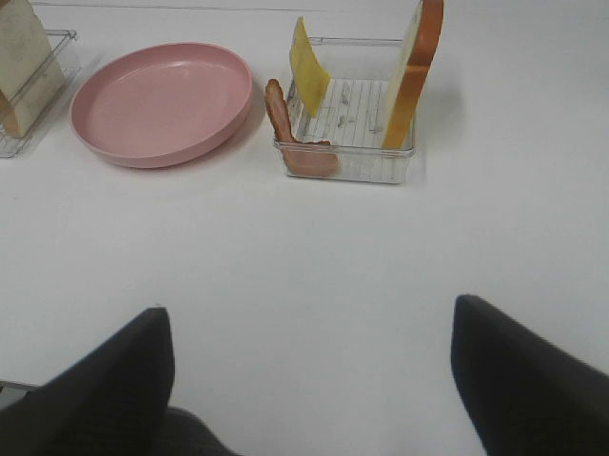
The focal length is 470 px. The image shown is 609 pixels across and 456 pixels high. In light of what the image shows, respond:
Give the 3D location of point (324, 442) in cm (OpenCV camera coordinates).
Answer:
(1.3, 15.5, 32.1)

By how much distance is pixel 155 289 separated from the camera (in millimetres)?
408

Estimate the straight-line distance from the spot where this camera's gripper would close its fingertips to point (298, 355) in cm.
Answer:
25.4

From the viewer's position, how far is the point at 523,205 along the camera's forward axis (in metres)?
0.440

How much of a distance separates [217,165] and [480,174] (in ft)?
0.873

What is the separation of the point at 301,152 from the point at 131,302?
0.199 meters

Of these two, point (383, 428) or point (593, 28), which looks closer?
point (383, 428)

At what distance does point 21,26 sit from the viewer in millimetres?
525

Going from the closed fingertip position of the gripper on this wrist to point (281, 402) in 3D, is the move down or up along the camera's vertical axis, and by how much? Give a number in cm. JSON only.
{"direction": "down", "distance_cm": 10.5}

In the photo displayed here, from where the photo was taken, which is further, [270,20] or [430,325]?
[270,20]

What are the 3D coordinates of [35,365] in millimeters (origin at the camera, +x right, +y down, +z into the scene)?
(-209, 120, 372)

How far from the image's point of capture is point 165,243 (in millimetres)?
439

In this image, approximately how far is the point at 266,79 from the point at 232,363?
365 millimetres

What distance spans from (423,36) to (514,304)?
233mm

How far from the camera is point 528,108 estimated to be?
0.528 m

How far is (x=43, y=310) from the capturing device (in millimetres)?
403

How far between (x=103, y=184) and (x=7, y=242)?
0.331ft

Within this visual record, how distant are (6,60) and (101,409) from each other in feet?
1.782

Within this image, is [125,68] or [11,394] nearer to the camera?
[11,394]

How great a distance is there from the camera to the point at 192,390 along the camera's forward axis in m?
0.350

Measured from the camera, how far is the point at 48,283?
1.376 ft

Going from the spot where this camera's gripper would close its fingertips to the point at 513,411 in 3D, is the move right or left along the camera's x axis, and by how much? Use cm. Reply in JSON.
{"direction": "right", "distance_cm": 3.9}

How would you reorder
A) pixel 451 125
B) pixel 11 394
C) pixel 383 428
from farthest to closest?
pixel 451 125
pixel 11 394
pixel 383 428

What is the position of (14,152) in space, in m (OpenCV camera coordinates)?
(-0.322, -0.065, 0.533)

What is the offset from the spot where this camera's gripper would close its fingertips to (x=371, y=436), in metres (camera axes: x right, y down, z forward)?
(0.044, 0.120, 0.201)

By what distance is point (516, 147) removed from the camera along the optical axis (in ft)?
1.607

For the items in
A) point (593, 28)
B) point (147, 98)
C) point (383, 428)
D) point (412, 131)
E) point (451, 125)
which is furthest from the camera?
point (593, 28)
